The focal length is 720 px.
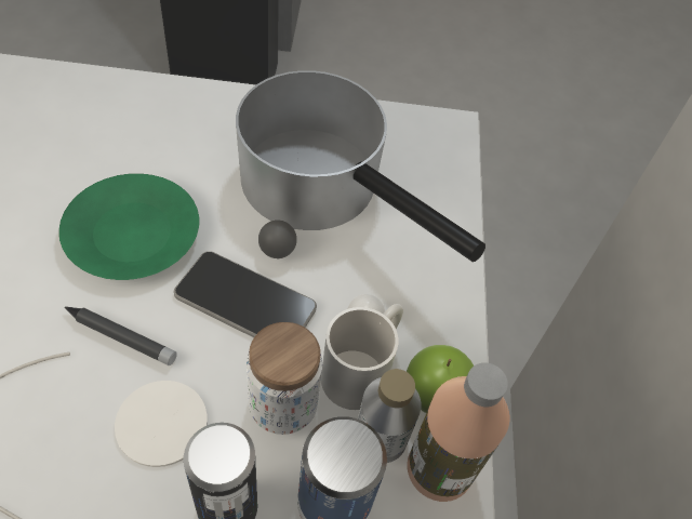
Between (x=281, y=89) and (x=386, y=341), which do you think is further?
(x=281, y=89)

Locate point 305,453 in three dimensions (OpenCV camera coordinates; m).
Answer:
(-0.031, 0.149, 0.552)

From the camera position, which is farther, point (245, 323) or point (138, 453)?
point (245, 323)

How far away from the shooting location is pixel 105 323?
2.365ft

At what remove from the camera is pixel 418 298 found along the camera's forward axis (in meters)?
0.790

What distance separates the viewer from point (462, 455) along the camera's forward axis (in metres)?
0.569

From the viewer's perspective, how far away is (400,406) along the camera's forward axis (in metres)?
0.599

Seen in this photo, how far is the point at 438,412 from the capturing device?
566 millimetres

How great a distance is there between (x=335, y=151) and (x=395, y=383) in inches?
15.40

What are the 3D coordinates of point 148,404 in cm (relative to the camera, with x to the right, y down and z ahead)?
(-18.9, 13.9, 68.7)

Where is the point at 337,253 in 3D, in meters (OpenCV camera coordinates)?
(-0.009, -0.007, 0.817)

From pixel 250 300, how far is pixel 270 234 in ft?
0.245

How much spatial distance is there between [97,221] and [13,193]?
11.1 centimetres

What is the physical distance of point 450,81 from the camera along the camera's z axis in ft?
7.435

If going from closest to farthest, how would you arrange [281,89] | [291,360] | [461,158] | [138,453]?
[291,360]
[138,453]
[281,89]
[461,158]

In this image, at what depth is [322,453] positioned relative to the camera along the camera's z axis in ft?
1.809

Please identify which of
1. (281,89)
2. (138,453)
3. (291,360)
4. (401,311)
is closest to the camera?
(291,360)

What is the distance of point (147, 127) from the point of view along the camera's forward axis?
0.908 metres

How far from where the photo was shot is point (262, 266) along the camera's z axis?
797 mm

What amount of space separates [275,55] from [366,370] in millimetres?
1679

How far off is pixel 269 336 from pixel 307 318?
0.132 m

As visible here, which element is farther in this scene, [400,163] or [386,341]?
[400,163]

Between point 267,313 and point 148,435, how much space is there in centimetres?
17.0
